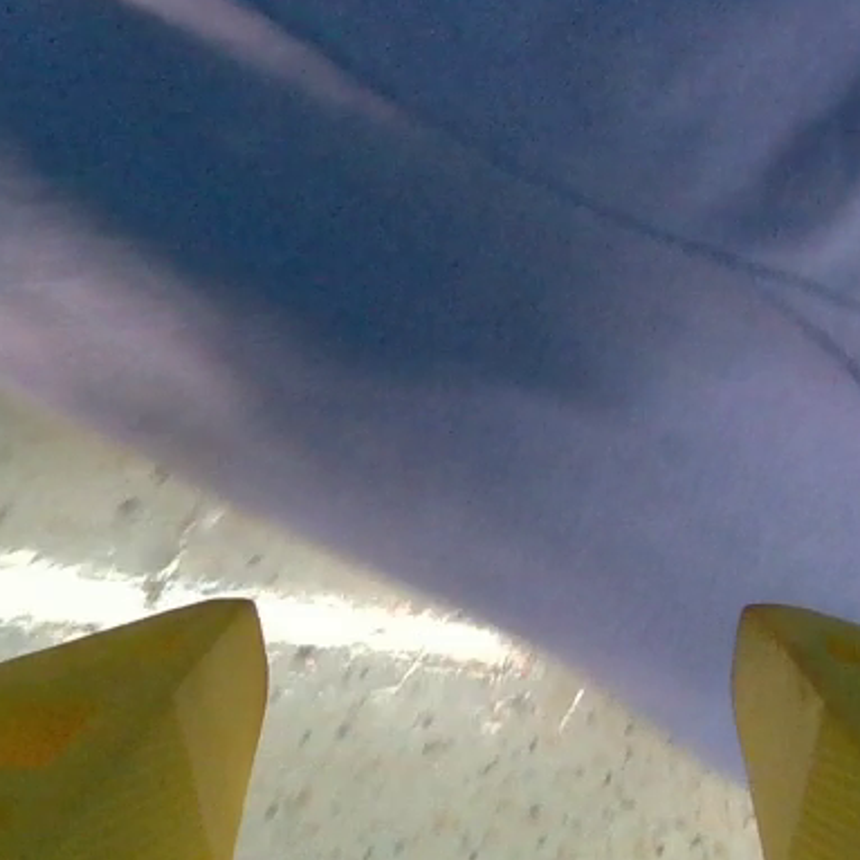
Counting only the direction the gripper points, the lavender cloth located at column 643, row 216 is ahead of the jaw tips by 6 centimeters.
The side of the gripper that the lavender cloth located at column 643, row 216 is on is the right.
